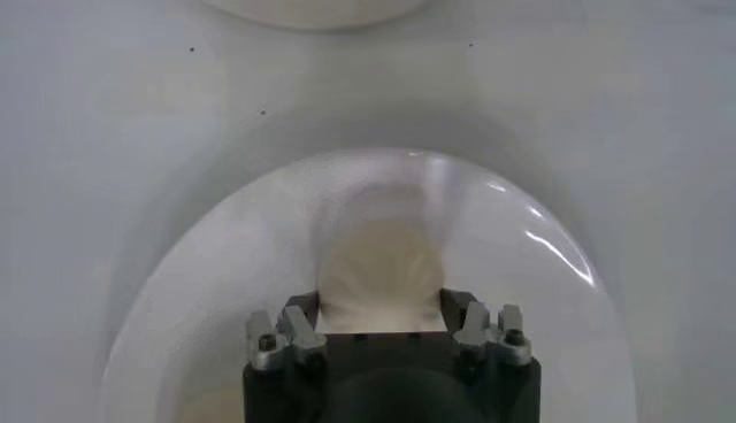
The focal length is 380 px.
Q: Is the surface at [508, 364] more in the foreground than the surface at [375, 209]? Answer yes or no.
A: Yes
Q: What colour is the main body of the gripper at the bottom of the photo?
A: Black
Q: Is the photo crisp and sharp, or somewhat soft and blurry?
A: It is somewhat soft and blurry.
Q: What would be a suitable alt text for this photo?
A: A robot gripper reaches for a pale, rounded item on a shiny plate.
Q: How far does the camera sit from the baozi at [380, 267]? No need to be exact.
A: ~9 inches
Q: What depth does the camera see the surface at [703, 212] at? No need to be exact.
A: ~11 inches
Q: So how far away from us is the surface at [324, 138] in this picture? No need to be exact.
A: ~10 inches
